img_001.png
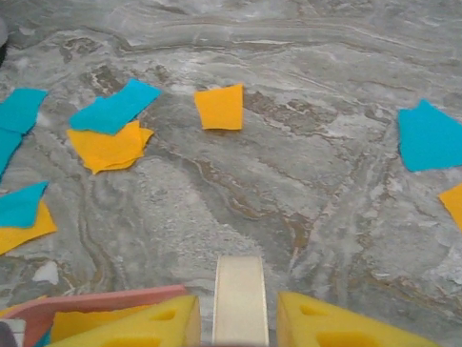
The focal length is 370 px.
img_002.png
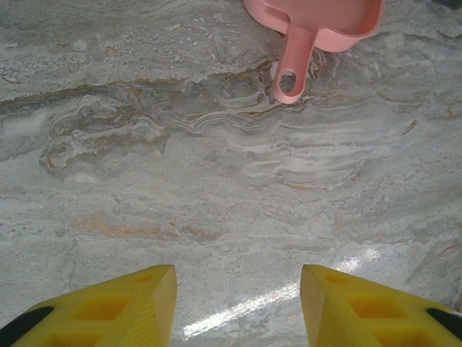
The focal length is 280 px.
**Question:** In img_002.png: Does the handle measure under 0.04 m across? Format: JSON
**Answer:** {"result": true}

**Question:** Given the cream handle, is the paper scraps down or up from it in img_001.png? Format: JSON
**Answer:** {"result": "up"}

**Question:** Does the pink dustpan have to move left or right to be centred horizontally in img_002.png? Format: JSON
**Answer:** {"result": "left"}

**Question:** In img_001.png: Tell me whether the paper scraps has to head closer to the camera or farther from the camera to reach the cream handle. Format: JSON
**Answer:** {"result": "closer"}

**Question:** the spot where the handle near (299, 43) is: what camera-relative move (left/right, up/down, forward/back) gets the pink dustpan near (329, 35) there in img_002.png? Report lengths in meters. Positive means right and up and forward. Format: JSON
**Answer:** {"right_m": -0.029, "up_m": -0.010, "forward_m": -0.006}

